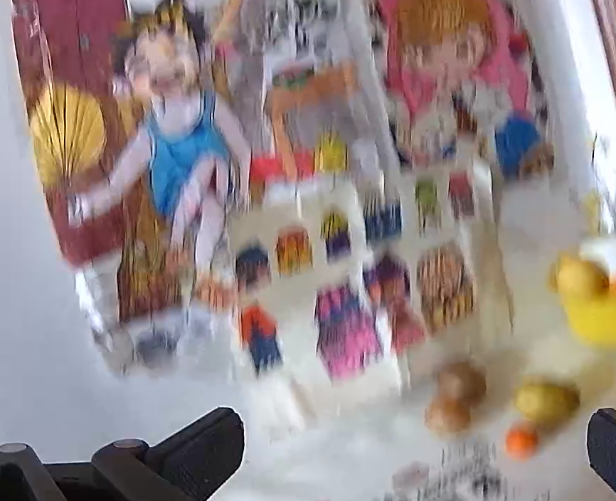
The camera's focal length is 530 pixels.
<question>How far does the kiwis at (461, 383) lie from the point of view of this shot?</question>
<answer>About 61.1 cm from the camera.</answer>
<question>What is the direct line distance between the surface at (348, 252) and the kiwis at (461, 383)?</question>
<answer>About 21.0 cm, straight-line.</answer>
<question>Could you figure out which of the surface at (21, 83) and the surface at (348, 252) is farther away?</question>
<answer>I think the surface at (348, 252).</answer>
<question>Tell me how far into the scene the surface at (154, 104) sits, measured from the camera.</question>
<answer>Roughly 53.7 cm.</answer>
<question>Need to know if the surface at (600, 206) is further from the camera than the surface at (159, 276).</question>
<answer>yes</answer>
<question>Report the depth value at the surface at (356, 354).</question>
<answer>It's roughly 62.8 cm from the lens.</answer>
<question>Need depth of the surface at (476, 173) from the camera.</question>
<answer>Approximately 66.0 cm.</answer>
